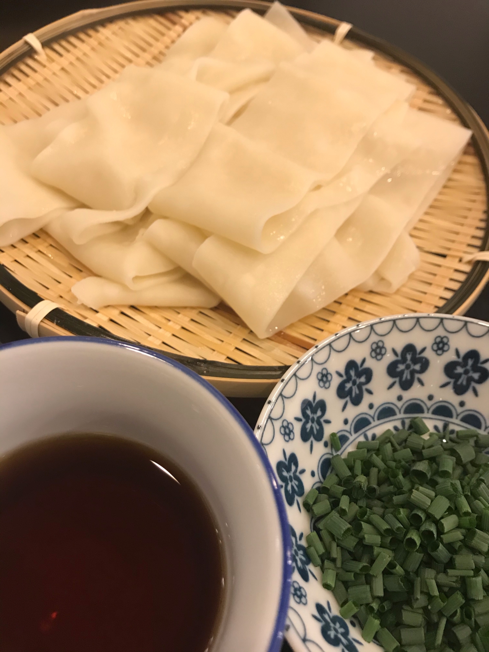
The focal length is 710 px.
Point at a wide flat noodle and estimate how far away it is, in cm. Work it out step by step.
Location: (379, 219)
Opposite edges: (277, 328), (457, 125)
Apparent size = √((457 - 277)² + (328 - 125)²) = 271 px
Physical size ≈ 10.5 cm
Distance from the camera = focal length × physical size / apparent size = 710 × 10.5 / 271 = 27.5 cm
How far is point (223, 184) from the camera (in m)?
0.26
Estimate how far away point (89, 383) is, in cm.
16.0
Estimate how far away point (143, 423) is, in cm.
16.5
